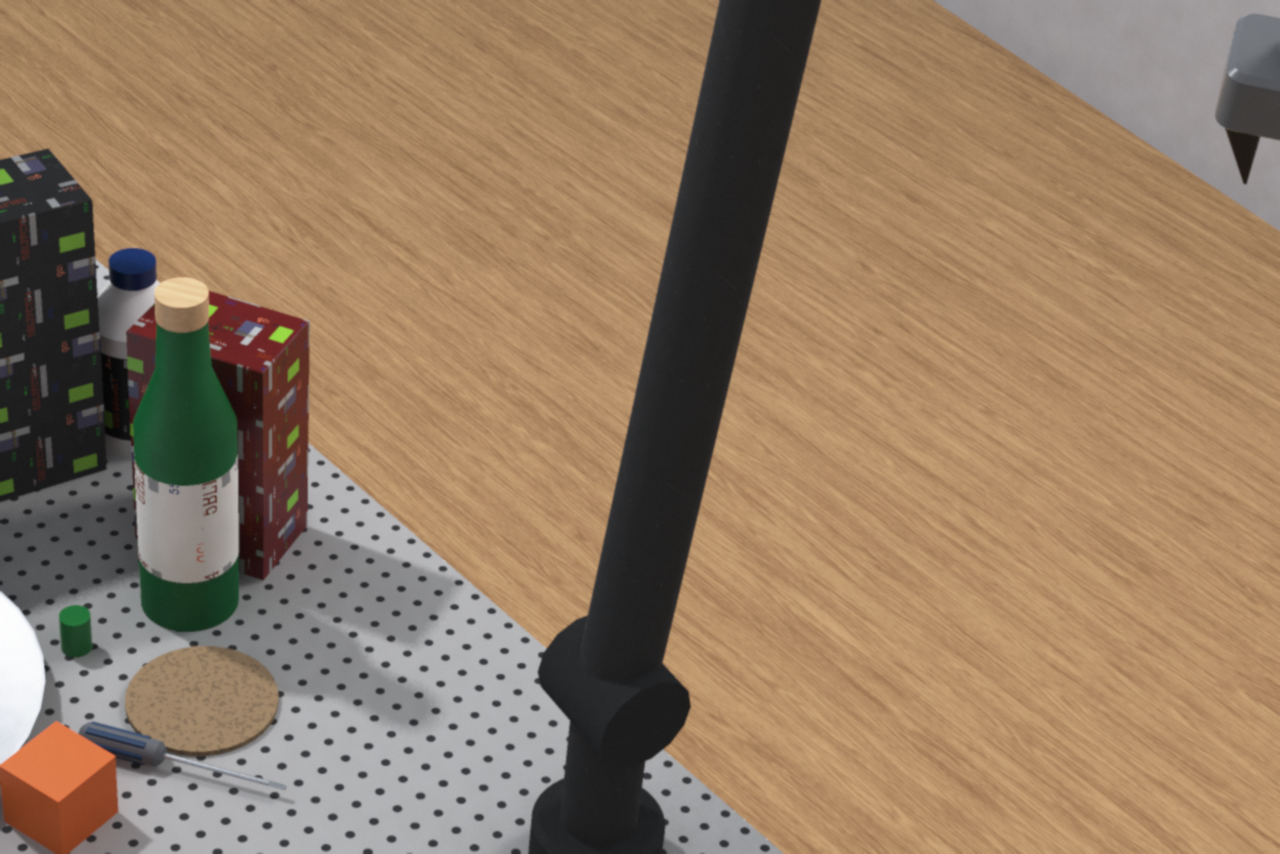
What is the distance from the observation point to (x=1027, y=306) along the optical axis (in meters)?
3.446

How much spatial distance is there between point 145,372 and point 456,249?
197.5cm

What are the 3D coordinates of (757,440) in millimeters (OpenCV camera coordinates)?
(152, 17, 3141)

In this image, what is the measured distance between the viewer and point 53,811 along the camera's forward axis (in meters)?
1.317

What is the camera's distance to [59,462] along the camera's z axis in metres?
1.576

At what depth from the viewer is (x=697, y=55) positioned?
12.928 feet

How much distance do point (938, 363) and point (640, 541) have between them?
7.047ft

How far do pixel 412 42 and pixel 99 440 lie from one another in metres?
2.387

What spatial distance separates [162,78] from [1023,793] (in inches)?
71.63

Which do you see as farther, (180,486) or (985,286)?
(985,286)

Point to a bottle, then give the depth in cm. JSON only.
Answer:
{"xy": [186, 472], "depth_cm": 141.2}

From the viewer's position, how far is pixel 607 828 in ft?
4.347

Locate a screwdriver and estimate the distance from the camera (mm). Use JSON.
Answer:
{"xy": [149, 750], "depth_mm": 1387}

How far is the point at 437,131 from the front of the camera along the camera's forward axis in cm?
367.8

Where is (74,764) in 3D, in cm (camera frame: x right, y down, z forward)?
(-30.9, 18.5, 133.2)

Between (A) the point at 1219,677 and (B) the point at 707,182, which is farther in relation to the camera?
(A) the point at 1219,677

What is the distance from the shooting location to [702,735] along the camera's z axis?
2703 millimetres

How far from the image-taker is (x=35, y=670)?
4.654 ft

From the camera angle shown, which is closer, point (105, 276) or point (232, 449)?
point (232, 449)
